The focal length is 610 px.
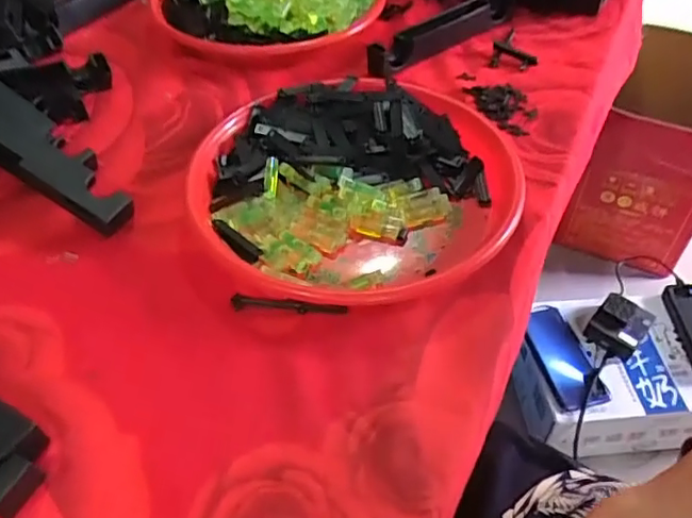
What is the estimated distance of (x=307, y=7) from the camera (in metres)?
0.61

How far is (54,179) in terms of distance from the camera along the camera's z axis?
1.487ft

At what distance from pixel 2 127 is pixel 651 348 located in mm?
841

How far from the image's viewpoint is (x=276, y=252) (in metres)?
0.44

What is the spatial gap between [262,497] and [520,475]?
0.20m

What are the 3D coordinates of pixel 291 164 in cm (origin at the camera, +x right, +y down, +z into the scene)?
(-4.3, -7.5, 48.9)

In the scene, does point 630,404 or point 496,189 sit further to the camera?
point 630,404

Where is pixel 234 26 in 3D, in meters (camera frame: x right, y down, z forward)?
(-0.111, -0.232, 0.618)

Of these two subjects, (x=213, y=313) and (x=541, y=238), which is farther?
(x=541, y=238)

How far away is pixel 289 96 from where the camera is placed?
0.53 metres

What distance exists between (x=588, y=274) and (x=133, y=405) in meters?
0.97

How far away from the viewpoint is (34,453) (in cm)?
33.3

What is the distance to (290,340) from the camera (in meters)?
0.40

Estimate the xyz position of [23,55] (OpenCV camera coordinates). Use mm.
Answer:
(-308, -195, 599)

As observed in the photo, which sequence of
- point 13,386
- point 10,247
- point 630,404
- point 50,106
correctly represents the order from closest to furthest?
point 13,386 → point 10,247 → point 50,106 → point 630,404

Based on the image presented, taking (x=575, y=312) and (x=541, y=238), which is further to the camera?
(x=575, y=312)

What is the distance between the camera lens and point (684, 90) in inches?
50.21

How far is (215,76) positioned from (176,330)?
1.002 feet

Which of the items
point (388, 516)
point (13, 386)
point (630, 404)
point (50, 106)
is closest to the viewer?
point (388, 516)

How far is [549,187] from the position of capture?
1.627 feet

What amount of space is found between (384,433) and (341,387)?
3.9 centimetres

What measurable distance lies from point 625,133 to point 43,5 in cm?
84.3

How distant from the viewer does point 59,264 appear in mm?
448
